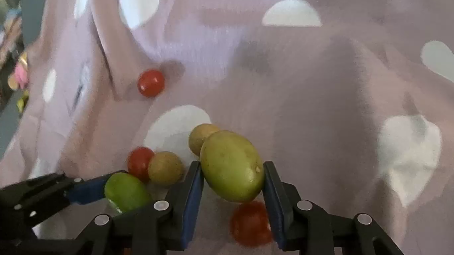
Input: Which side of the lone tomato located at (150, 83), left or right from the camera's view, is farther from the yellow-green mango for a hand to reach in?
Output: left
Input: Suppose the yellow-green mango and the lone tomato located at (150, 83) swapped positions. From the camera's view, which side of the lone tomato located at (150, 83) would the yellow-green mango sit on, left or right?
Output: left
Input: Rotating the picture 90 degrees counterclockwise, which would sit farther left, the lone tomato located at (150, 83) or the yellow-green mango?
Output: the lone tomato
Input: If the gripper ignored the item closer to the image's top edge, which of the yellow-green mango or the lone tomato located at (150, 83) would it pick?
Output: the yellow-green mango
